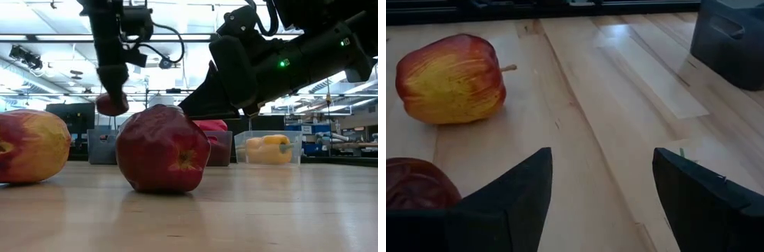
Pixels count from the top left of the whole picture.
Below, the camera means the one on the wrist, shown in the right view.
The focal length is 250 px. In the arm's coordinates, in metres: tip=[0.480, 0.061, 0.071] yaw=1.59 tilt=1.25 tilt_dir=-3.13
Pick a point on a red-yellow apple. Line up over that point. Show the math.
Red-yellow apple: at (450, 79)
Where the gripper would land: (594, 240)
Offset right in the image ≈ -0.112 m
Offset up in the image ≈ 0.094 m
Image right, in the arm's axes = (cos(yaw), sin(yaw)) = (cos(1.59), sin(1.59)) = (-0.019, 1.000)
Image up, in the arm's axes = (-sin(yaw), cos(yaw)) = (-1.000, -0.019)
Move = offset right × image right + offset up × image up = -0.112 × (-0.019, 1.000) + 0.094 × (-1.000, -0.019) = (-0.092, -0.114) m
Goal = tip + move = (0.480, 0.061) + (-0.092, -0.114) = (0.388, -0.053) m
Distance to move = √((-0.092)² + (-0.114)²) = 0.146 m
Lined up before the move (within 0.02 m)? 0.146 ≥ 0.02, so no
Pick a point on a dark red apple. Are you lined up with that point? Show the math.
Dark red apple: at (396, 183)
Where the gripper would land: (594, 240)
Offset right in the image ≈ -0.090 m
Offset up in the image ≈ -0.009 m (measured parallel to the ground, though from here the point appears above the landing spot)
Image right, in the arm's axes = (cos(yaw), sin(yaw)) = (cos(1.59), sin(1.59)) = (-0.019, 1.000)
Image up, in the arm's axes = (-sin(yaw), cos(yaw)) = (-1.000, -0.019)
Move = offset right × image right + offset up × image up = -0.090 × (-0.019, 1.000) + (-0.009) × (-1.000, -0.019) = (0.011, -0.090) m
Goal = tip + move = (0.480, 0.061) + (0.011, -0.090) = (0.491, -0.029) m
Distance to move = √(0.011² + (-0.090)²) = 0.091 m
Lined up (within 0.02 m)? 0.091 ≥ 0.02, so no
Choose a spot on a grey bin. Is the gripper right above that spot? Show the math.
Grey bin: at (760, 40)
Where the gripper would land: (594, 240)
Offset right in the image ≈ 0.186 m
Offset up in the image ≈ 0.190 m
Image right, in the arm's axes = (cos(yaw), sin(yaw)) = (cos(1.59), sin(1.59)) = (-0.019, 1.000)
Image up, in the arm's axes = (-sin(yaw), cos(yaw)) = (-1.000, -0.019)
Move = offset right × image right + offset up × image up = 0.186 × (-0.019, 1.000) + 0.190 × (-1.000, -0.019) = (-0.194, 0.182) m
Goal = tip + move = (0.480, 0.061) + (-0.194, 0.182) = (0.286, 0.243) m
Distance to move = √((-0.194)² + 0.182²) = 0.266 m
Lined up (within 0.02 m)? 0.266 ≥ 0.02, so no
